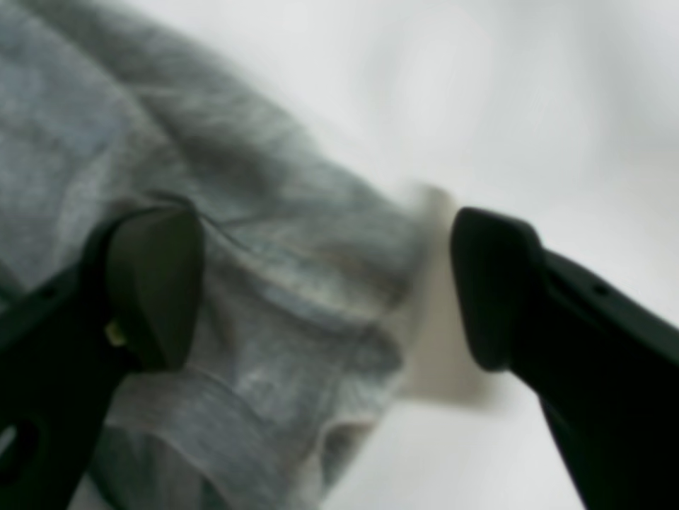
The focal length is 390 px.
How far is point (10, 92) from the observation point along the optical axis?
9.7 centimetres

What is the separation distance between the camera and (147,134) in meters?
0.098

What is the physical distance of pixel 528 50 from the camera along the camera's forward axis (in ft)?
0.350

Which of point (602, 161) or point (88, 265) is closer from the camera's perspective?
point (88, 265)

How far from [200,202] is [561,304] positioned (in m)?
0.085

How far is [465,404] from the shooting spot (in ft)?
0.409

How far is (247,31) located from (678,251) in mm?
139

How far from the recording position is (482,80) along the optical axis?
4.32 inches

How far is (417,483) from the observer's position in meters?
0.131

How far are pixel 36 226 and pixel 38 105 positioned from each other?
1.27 inches

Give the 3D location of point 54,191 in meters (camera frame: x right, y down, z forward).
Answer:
(-0.077, -0.017, 0.101)

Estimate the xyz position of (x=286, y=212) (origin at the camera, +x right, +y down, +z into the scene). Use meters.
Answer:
(-0.015, -0.011, 0.104)

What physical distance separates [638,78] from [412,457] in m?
0.128

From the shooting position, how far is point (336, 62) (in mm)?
116

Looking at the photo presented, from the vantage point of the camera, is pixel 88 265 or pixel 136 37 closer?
pixel 88 265

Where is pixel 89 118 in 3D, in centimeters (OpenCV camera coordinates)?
(-6.6, -3.6, 9.9)

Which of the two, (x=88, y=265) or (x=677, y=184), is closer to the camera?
(x=88, y=265)

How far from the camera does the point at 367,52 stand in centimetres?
11.4

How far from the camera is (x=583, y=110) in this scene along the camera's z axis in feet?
0.350

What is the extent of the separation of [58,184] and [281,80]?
7.0 cm

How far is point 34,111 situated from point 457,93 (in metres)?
0.115
